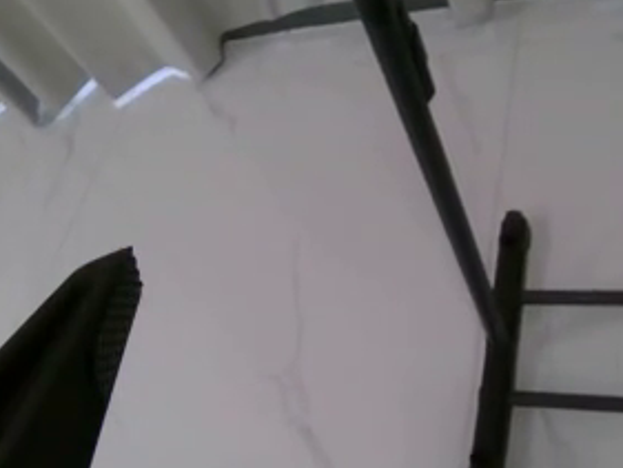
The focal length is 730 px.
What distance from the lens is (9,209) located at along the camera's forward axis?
4.827ft

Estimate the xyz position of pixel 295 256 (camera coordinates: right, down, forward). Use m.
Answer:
(-0.022, 0.036, 1.134)

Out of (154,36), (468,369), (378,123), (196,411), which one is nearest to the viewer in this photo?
(468,369)

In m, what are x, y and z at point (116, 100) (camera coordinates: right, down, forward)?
(-0.399, -0.272, 1.543)

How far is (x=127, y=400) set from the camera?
3.540ft

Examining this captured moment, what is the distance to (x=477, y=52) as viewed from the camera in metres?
1.237

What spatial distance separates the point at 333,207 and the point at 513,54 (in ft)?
1.298

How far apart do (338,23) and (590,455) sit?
3.080 feet

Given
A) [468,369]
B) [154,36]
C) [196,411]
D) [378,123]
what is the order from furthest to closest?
[154,36] → [378,123] → [196,411] → [468,369]

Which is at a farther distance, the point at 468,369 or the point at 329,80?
the point at 329,80

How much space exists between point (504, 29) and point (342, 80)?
294mm

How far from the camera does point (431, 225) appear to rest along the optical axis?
106.5 cm

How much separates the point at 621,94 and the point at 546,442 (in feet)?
1.817

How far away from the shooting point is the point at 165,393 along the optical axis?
1.077 meters

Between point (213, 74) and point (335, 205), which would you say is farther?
point (213, 74)

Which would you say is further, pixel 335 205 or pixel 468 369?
pixel 335 205

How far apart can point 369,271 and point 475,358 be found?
21.8cm

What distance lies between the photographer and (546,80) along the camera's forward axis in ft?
3.757

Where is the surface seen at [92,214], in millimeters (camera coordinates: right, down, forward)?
(-403, -34, 1372)

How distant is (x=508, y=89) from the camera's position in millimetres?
1163

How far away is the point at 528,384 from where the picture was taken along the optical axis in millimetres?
875

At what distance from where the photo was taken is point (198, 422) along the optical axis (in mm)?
1028

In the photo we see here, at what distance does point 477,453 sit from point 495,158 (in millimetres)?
474
